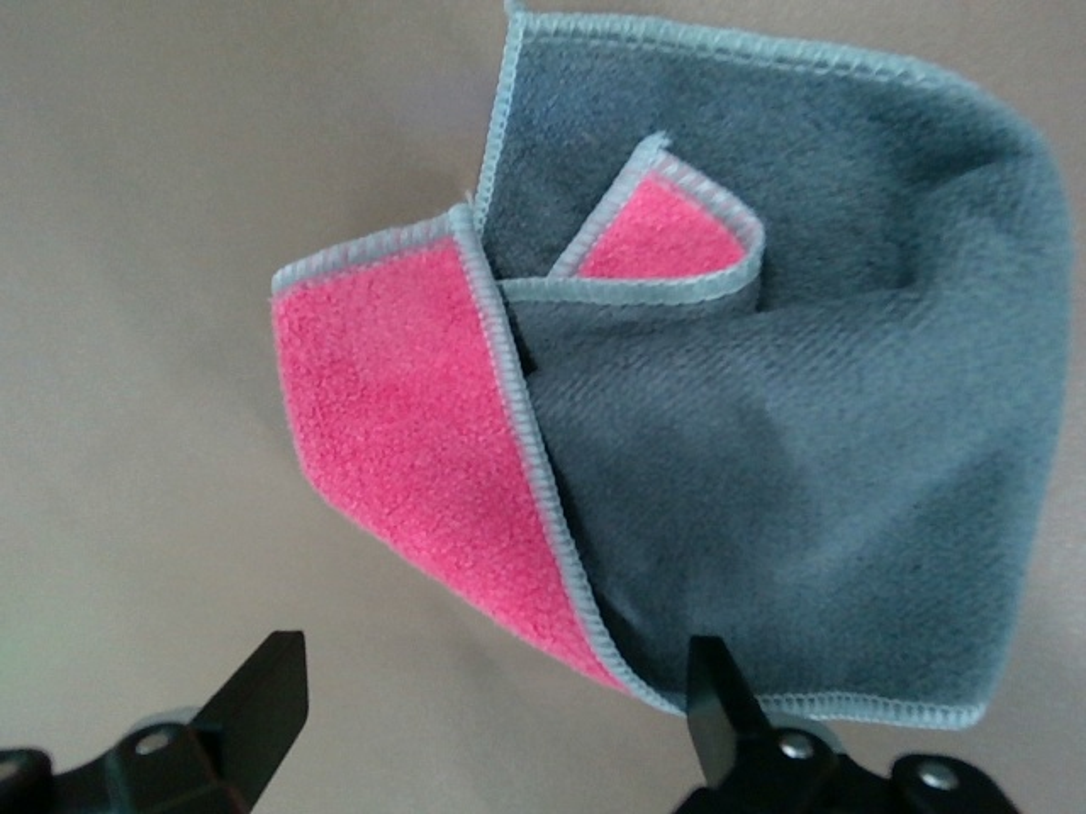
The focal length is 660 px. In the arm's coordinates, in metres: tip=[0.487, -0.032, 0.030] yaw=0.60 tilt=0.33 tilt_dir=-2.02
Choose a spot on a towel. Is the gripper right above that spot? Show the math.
Towel: at (747, 424)
Spot straight below the gripper: (542, 579)
Offset right in the image ≈ 0.054 m
Offset up in the image ≈ 0.059 m
Image right, in the arm's axes = (cos(yaw), sin(yaw)) = (cos(0.60), sin(0.60)) = (0.825, 0.565)
Image up, in the arm's axes = (-sin(yaw), cos(yaw)) = (-0.565, 0.825)
Move = offset right * image right + offset up * image up = 0.054 * (0.825, 0.565) + 0.059 * (-0.565, 0.825) = (0.011, 0.079) m
New position = tip + move = (0.487, -0.032) + (0.011, 0.079) = (0.498, 0.047) m
Distance to move = sqrt(0.011^2 + 0.079^2) = 0.080 m
Lined up (within 0.02 m)? 0.080 >= 0.02, so no
